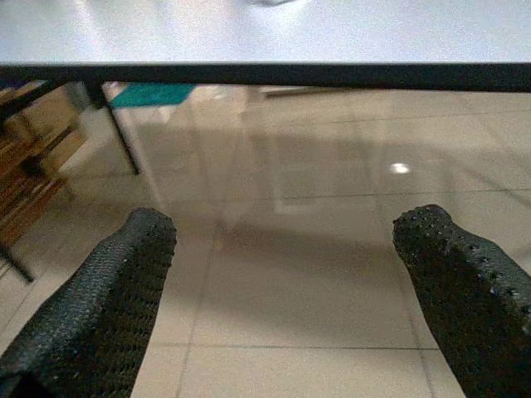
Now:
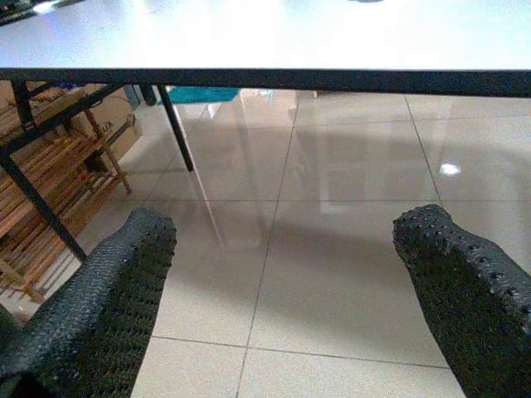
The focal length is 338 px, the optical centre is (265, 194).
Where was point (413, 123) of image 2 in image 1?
[355, 124]
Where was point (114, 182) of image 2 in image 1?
[54, 189]
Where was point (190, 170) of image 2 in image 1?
[137, 173]
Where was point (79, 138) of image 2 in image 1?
[12, 142]
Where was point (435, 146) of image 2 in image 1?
[376, 145]
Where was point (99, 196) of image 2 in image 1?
[37, 203]
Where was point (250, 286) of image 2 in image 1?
[197, 287]
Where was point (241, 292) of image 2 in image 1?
[187, 293]
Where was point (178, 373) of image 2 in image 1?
hidden
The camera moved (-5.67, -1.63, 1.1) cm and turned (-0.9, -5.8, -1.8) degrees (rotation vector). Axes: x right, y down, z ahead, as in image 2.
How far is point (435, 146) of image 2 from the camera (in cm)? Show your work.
Same point in image 1: (376, 145)
Lens distortion: small
Without the rotation = (376, 145) rotated by (0.9, 5.8, 1.8) degrees = (417, 142)
Shift in x = 417 − 435 = -18 px
Pixels from centre = 417 − 265 = 152 px
Depth = (focal length × move right − pixels from centre × move ahead) ÷ shift = (338 × (-5.67) − 152 × 1.1) ÷ (-18) = (-1916.46 − 167.2) ÷ (-18) = -2083.66 ÷ (-18) = 115.8 cm
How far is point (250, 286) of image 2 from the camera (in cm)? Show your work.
Same point in image 1: (197, 287)
Lens distortion: small
Without the rotation = (197, 287) rotated by (0.9, 5.8, 1.8) degrees = (229, 278)
Shift in x = 229 − 250 = -21 px
Pixels from centre = 229 − 265 = -36 px
Depth = (focal length × move right − pixels from centre × move ahead) ÷ shift = (338 × (-5.67) − (-36) × 1.1) ÷ (-21) = (-1916.46 − (-39.6)) ÷ (-21) = -1876.86 ÷ (-21) = 89.4 cm
